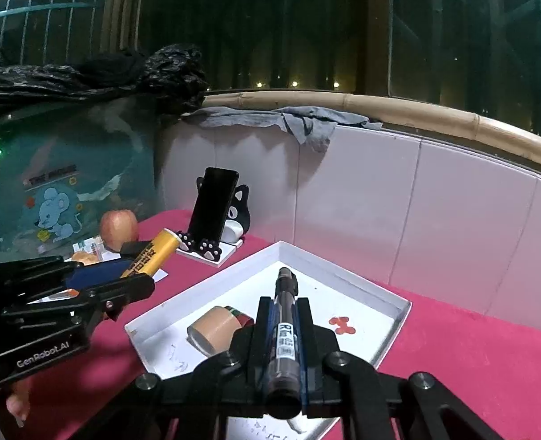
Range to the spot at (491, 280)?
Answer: 33.2 cm or so.
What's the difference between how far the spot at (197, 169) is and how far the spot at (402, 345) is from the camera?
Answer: I'd say 29.4 cm.
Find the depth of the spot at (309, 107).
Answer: That's 43.3 cm.
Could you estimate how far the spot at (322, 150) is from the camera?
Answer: Somewhere near 42.0 cm.
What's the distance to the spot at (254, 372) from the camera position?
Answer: I'd say 7.0 cm.
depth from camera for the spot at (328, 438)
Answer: The spot at (328, 438) sits about 21.0 cm away.
